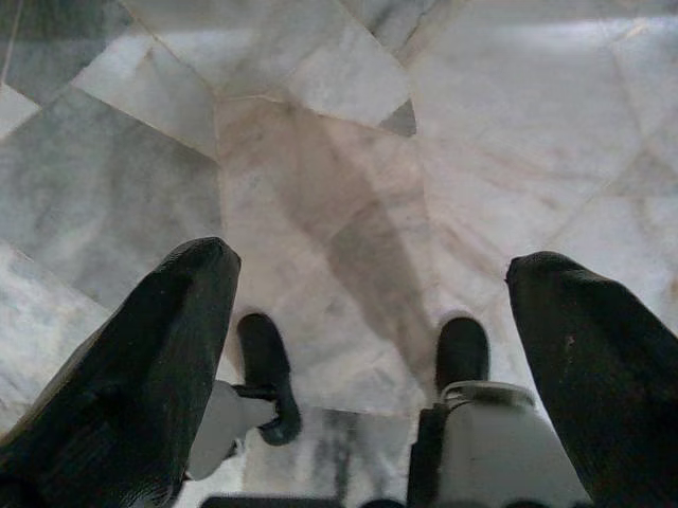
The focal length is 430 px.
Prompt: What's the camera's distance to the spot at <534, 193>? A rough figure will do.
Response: 23 inches

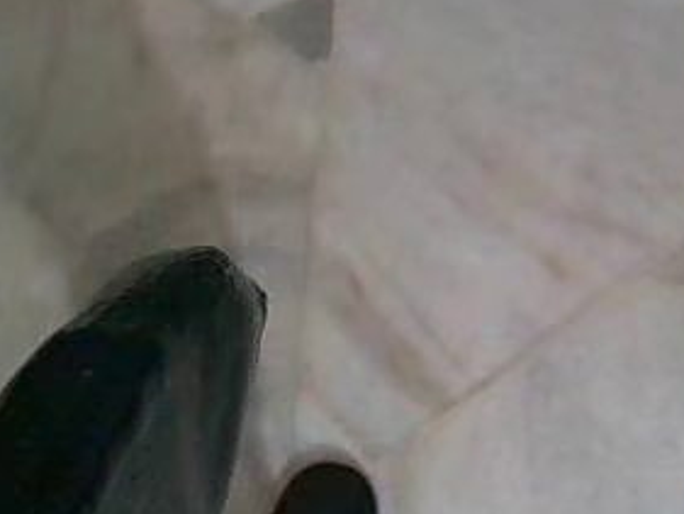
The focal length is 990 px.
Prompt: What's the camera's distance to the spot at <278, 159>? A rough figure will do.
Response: 26 inches

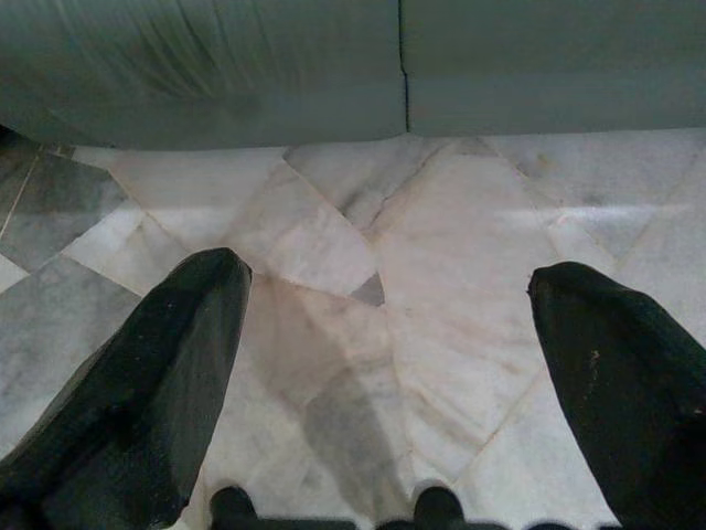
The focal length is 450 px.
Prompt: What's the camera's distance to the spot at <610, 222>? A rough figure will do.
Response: 27 inches

